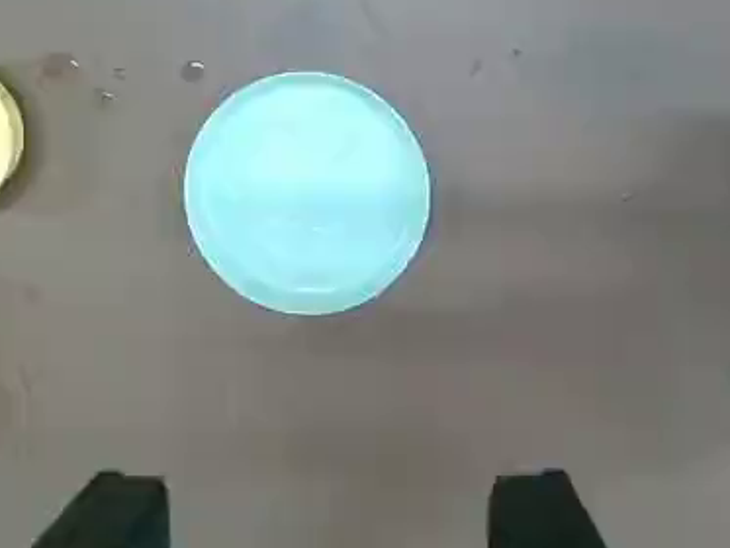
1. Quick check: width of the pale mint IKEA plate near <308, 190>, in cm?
about 18.4cm
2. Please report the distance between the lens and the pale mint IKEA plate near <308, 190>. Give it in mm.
about 581mm
